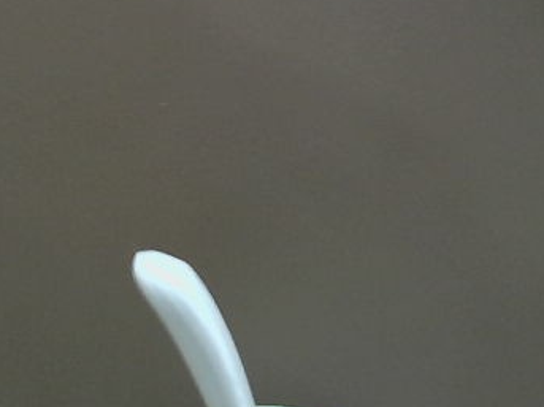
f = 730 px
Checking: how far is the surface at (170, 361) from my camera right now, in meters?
Estimated at 0.254 m.
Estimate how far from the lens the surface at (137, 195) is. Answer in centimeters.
The depth is 24.9 cm.
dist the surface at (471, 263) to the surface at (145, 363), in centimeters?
Around 11.4 cm.
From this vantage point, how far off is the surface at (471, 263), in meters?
Looks like 0.242 m.
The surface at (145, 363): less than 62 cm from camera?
Yep
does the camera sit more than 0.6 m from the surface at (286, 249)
Nope
